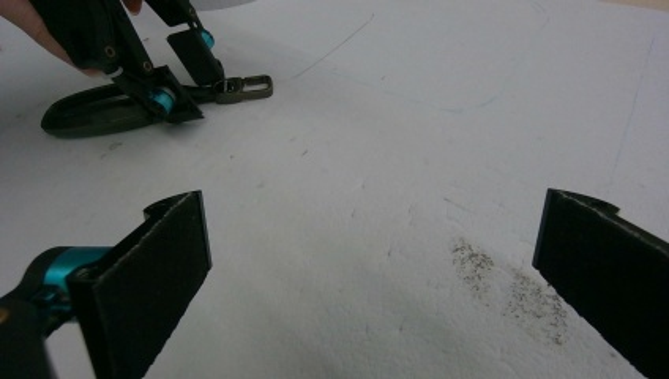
Question: Which one is less deep in the scene, the spot at (289, 223) or the spot at (567, 280)?
Answer: the spot at (567, 280)

Question: What depth does the camera see the spot at (46, 177) at? No need to be exact.
Answer: 21cm

Question: Give me the depth of the spot at (548, 292). No need to be exact.
Answer: 14cm

Question: depth of the spot at (90, 215)
No need to be exact.
Answer: 19cm

Question: How far into the scene is the spot at (587, 152), counting from the camera? No need to be exact.
Answer: 18cm

Question: What's the depth to the spot at (614, 174)? No need to be exact.
Answer: 17cm

